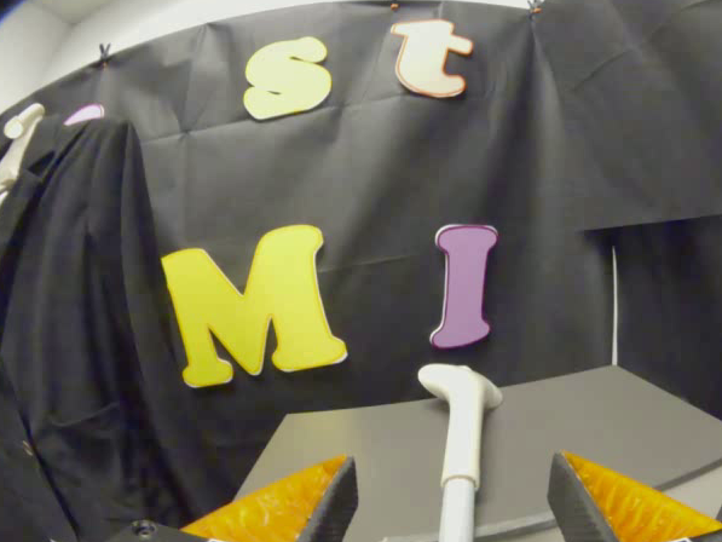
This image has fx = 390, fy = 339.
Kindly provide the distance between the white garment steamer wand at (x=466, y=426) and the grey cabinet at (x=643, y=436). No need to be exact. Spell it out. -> Twenty centimetres.
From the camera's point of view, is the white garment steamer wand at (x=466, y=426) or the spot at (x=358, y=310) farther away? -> The spot at (x=358, y=310).
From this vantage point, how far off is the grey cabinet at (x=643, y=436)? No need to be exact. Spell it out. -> Twenty-nine centimetres.
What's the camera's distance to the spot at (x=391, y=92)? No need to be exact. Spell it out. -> Seventy-eight centimetres.
